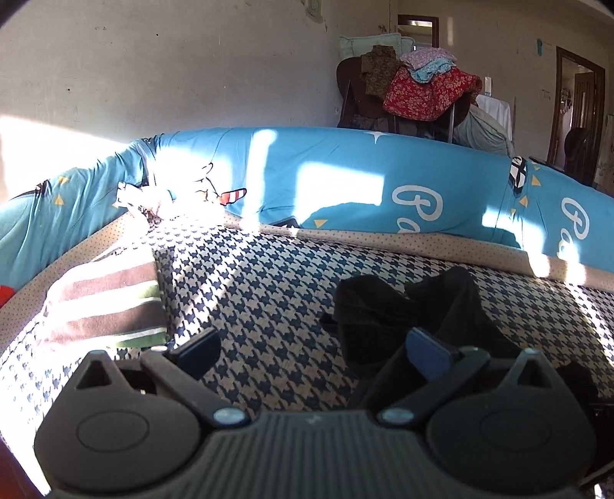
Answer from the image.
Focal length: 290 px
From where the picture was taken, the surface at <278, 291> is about 35.9 cm away.
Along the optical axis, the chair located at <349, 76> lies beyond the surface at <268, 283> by 80.2 cm.
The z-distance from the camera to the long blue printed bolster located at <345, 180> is 44.1 cm.
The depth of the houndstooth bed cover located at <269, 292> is 35.7 cm.
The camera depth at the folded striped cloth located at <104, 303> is 28.1 cm.
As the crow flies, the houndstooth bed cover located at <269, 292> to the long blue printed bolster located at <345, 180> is 21.7 cm.
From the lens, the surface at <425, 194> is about 41.3 cm away.
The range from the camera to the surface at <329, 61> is 119.9 cm.
